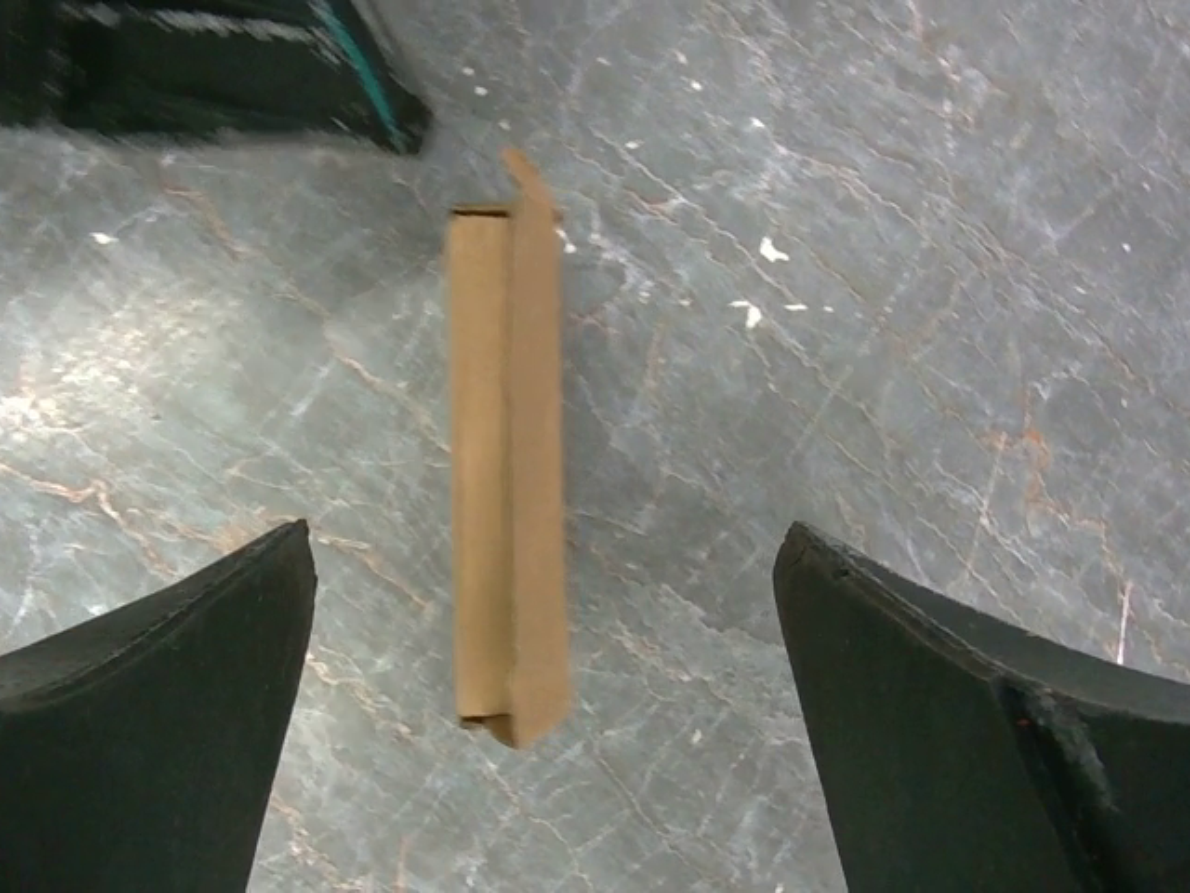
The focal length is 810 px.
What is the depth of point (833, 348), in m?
0.302
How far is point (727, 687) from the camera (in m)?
0.303
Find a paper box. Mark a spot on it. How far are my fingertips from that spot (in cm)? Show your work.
Where the fingertips would meet: pixel (543, 539), depth: about 15.0 cm
Paper box: pixel (504, 242), depth: about 19.3 cm
Forward = object depth - fingertip depth = 19.3 - 15.0 = 4.3 cm
Right of the fingertips: about -1.0 cm
Down from the fingertips: about -6.6 cm
Distance = sqrt(forward^2 + right^2 + down^2) = sqrt(4.3^2 + (-1.0)^2 + (-6.6)^2) = 7.9 cm
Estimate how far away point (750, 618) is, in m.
0.303
